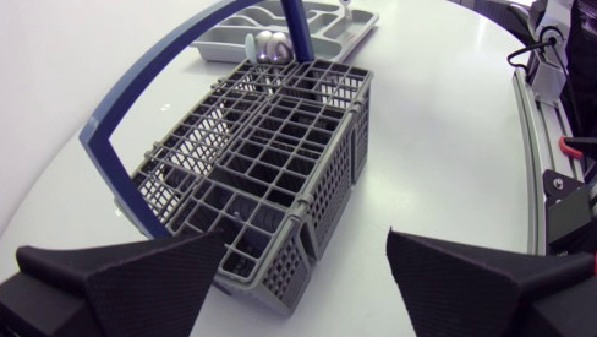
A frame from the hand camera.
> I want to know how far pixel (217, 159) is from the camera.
~19.8 centimeters
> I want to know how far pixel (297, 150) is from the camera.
~19.8 centimeters
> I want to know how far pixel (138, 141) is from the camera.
~43.8 centimeters
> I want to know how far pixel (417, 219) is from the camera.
~27.1 centimeters
